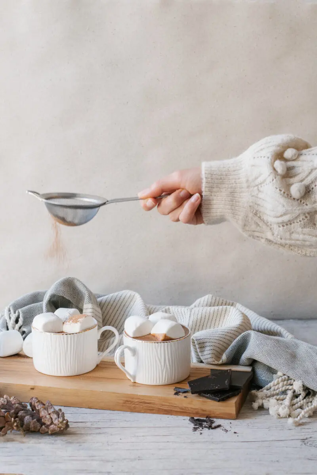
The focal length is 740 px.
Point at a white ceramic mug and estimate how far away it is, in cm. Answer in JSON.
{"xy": [69, 351], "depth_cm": 98.8}
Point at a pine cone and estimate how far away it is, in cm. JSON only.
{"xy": [49, 416], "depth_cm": 88.1}
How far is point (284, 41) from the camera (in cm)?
133.4
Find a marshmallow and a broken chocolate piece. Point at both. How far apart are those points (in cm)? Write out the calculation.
Marshmallow: pixel (167, 330), depth ≈ 95.6 cm
Broken chocolate piece: pixel (211, 382), depth ≈ 93.4 cm
Difference across the image ≈ 8.4 cm
Depth difference = 95.6 - 93.4 = 2.2 cm
Straight-line distance = sqrt(difference across the image^2 + depth difference^2) = sqrt(8.4^2 + 2.2^2) = 8.7 cm
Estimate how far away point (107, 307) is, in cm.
125.1
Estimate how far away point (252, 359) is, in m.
1.020
